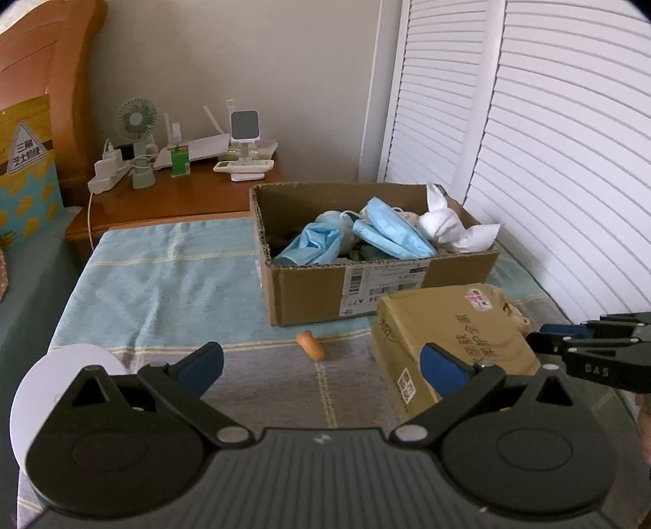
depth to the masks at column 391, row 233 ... 273mm
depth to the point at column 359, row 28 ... 661mm
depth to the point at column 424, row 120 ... 643mm
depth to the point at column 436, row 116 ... 588mm
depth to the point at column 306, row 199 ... 324mm
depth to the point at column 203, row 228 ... 364mm
